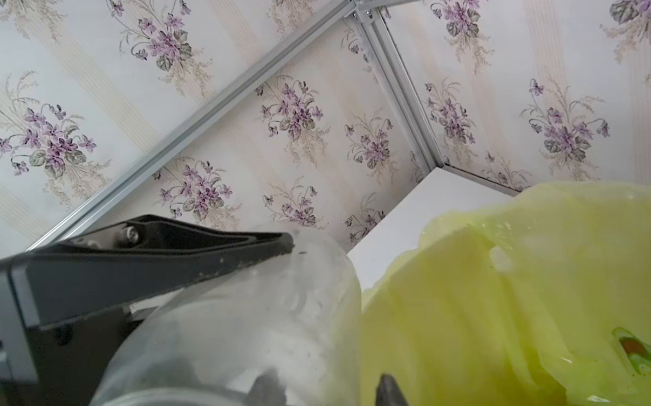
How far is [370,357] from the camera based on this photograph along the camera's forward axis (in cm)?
24.6

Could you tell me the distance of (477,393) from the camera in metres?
0.299

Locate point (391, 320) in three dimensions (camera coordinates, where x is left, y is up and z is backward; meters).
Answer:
(-0.046, -0.076, -0.257)

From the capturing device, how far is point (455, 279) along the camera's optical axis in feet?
0.894

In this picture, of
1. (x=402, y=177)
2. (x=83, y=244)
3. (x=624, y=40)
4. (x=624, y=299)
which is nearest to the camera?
(x=83, y=244)

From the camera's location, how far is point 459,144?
735mm

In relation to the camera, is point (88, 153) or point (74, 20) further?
point (88, 153)

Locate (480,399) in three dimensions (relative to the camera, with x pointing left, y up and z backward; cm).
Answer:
(-12.6, -14.9, -30.1)

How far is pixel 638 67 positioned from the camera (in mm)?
387

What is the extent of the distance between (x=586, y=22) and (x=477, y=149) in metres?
0.315

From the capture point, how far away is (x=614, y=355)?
0.245 m

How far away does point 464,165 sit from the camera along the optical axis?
76.6 cm

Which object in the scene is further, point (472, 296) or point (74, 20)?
point (74, 20)

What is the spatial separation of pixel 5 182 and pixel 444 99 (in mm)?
741

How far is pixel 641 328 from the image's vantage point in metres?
0.231

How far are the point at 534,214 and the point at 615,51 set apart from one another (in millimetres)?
292

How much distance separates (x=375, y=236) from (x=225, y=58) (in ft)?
1.425

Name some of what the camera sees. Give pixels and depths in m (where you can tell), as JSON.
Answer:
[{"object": "jar", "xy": [297, 293]}, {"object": "liner", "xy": [475, 316], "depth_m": 0.287}]
